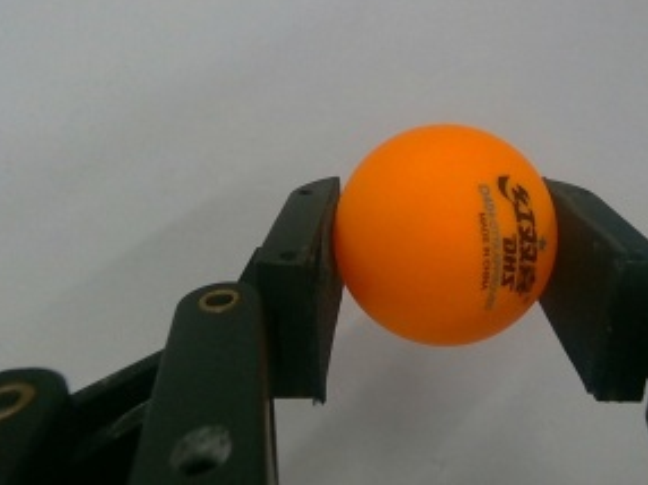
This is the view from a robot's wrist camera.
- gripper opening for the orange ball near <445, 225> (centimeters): 4
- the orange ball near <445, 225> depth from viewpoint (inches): 3
